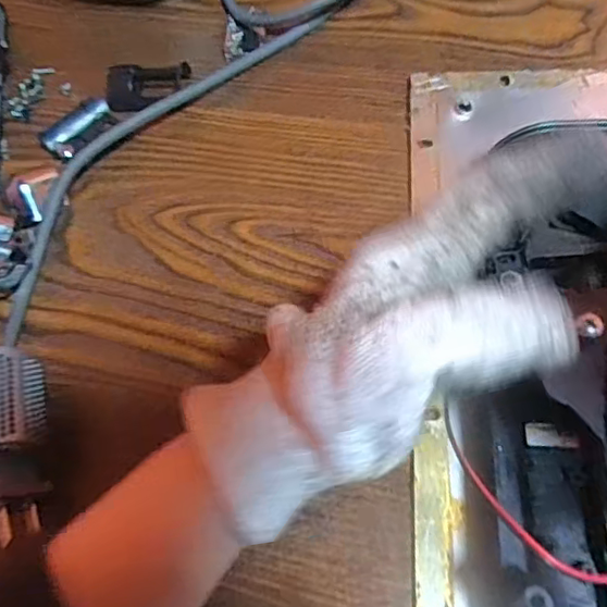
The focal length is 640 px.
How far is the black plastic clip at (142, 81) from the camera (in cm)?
36.2
